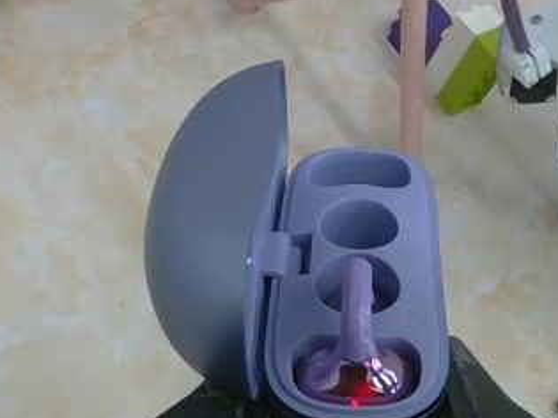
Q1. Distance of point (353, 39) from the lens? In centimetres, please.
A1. Approximately 55.7 cm.

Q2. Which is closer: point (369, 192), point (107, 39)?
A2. Point (369, 192).

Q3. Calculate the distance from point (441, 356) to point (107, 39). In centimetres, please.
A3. Approximately 42.9 cm.

